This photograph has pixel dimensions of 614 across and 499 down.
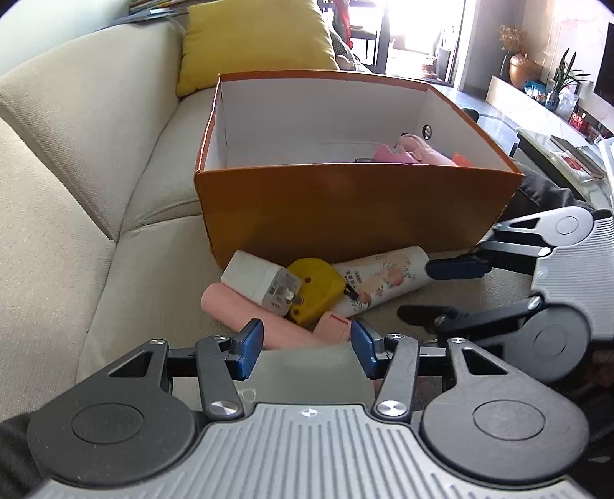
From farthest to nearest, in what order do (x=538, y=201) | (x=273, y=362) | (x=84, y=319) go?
1. (x=538, y=201)
2. (x=84, y=319)
3. (x=273, y=362)

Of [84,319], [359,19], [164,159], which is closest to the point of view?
[84,319]

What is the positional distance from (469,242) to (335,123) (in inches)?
8.70

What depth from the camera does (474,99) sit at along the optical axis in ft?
6.535

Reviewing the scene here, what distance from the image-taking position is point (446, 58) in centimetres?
206.1

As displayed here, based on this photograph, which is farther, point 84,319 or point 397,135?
point 397,135

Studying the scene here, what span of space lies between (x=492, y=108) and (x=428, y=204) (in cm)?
262.8

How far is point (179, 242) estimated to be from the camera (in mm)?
290

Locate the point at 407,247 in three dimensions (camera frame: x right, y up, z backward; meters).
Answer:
(0.096, 0.012, -0.263)

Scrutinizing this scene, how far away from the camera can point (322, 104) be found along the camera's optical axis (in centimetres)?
31.8

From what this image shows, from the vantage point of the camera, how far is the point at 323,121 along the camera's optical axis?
33.9cm

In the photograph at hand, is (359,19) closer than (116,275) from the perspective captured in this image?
No

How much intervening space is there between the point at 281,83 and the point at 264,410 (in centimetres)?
32.6

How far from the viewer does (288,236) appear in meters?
0.223

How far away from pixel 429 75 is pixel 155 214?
9.719 feet

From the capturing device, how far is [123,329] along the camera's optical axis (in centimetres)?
22.7

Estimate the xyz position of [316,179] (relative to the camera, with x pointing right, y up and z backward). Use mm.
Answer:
(6, 52, -181)

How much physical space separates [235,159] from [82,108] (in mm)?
238

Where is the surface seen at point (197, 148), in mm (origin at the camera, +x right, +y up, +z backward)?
(-175, 177, -410)

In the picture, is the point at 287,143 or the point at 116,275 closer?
the point at 116,275

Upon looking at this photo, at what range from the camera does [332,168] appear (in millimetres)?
176

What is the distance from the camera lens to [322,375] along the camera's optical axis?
15.8 cm

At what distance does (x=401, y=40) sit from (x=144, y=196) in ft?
10.088
